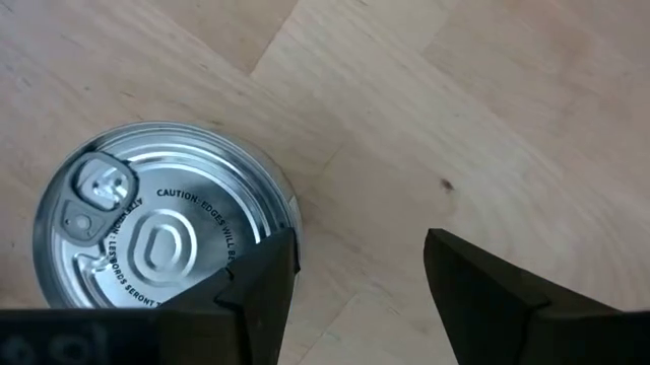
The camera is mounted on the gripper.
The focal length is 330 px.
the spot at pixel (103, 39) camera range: 4.0 inches.
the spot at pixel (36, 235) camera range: 4.2 inches.
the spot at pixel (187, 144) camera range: 4.3 inches.
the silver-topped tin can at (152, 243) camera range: 4.5 inches.
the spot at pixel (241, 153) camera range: 4.4 inches.
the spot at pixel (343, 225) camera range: 4.7 inches.
